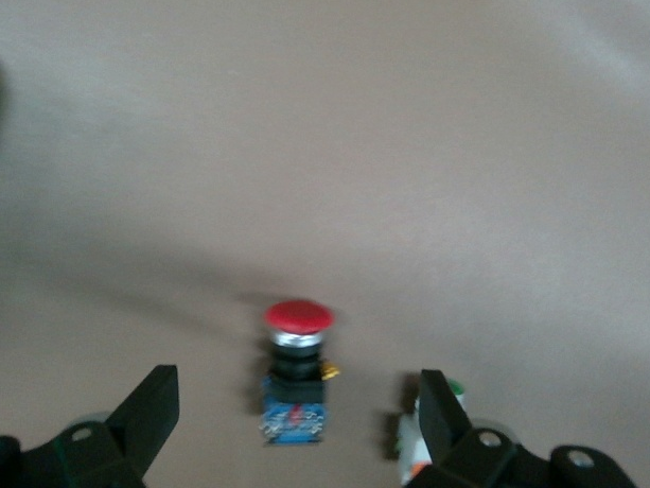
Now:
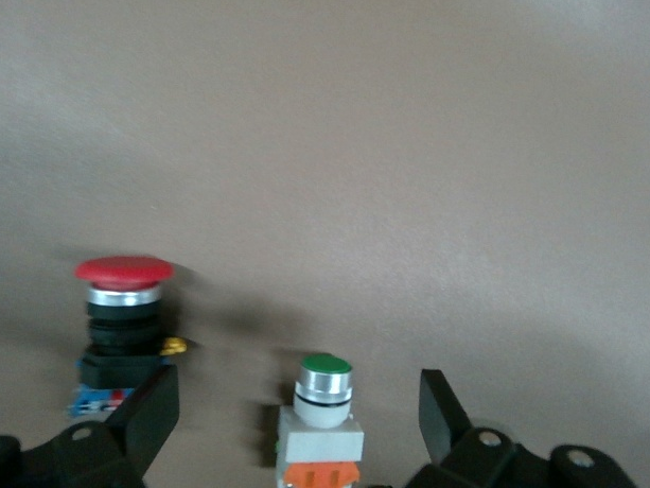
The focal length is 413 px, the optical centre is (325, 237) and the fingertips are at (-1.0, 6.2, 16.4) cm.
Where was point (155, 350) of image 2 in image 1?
[319, 376]
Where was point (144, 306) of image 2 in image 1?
[316, 345]
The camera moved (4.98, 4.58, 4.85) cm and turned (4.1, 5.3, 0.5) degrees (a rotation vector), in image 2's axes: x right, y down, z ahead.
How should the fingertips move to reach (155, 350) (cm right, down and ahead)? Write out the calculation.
In image 1: (319, 376)
Lens distortion: small
Corrected for the turn = (319, 376) rotated by (-4.1, -5.3, -0.5) degrees = (281, 411)
Parallax in x = 281 - 155 = 126 px
Pixels from centre = 281 - 325 = -44 px
Depth = (focal length * move right - pixels from centre * move ahead) / parallax = (413 * 4.98 - (-44) * 4.85) / 126 = (2056.74 - (-213.4)) / 126 = 2270.14 / 126 = 18.0 cm
Right of the camera = (x - centre x) * depth / focal length = (155 - 325) * 18.0 / 413 = -7.4 cm
Down from the camera = (y - centre y) * depth / focal length = (350 - 237) * 18.0 / 413 = 4.9 cm
From the fingertips = (right, down, depth) - fingertips = (-7.4, 4.9, 18.0) - (-1.0, 6.2, 16.4) = (-6.4, -1.3, 1.6) cm
Is that point where the fingertips would close? no
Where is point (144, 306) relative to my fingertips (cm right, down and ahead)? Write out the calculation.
In image 1: (316, 345)
Lens distortion: small
Corrected for the turn = (316, 345) rotated by (-4.1, -5.3, -0.5) degrees = (278, 378)
Parallax in x = 278 - 144 = 134 px
Pixels from centre = 278 - 325 = -47 px
Depth = (focal length * move right - pixels from centre * move ahead) / parallax = (413 * 4.98 - (-47) * 4.85) / 134 = (2056.74 - (-227.95)) / 134 = 2284.69 / 134 = 17.0 cm
Right of the camera = (x - centre x) * depth / focal length = (144 - 325) * 17.0 / 413 = -7.5 cm
Down from the camera = (y - centre y) * depth / focal length = (306 - 237) * 17.0 / 413 = 2.8 cm
From the fingertips = (right, down, depth) - fingertips = (-7.5, 2.8, 17.0) - (-1.0, 6.2, 16.4) = (-6.5, -3.4, 0.6) cm
Is that point where the fingertips would close? no
